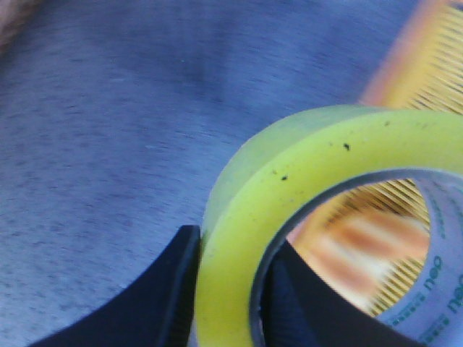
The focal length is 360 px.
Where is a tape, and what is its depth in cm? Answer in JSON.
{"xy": [315, 150], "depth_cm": 8.6}
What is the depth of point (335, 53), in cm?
29.4
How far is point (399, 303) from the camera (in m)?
0.144
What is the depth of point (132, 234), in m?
0.278
